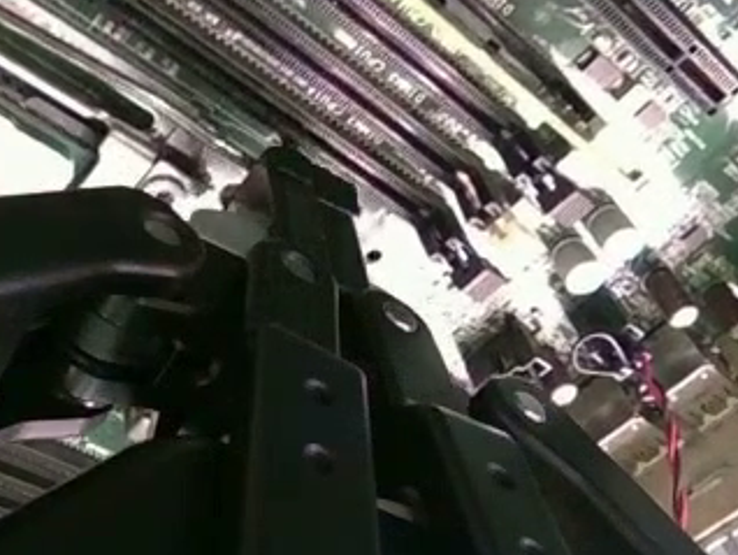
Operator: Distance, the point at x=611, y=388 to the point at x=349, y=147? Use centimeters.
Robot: Somewhere around 8.9 cm.
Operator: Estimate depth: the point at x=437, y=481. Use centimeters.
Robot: Its depth is about 9.3 cm.
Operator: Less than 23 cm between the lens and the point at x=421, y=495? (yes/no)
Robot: Yes
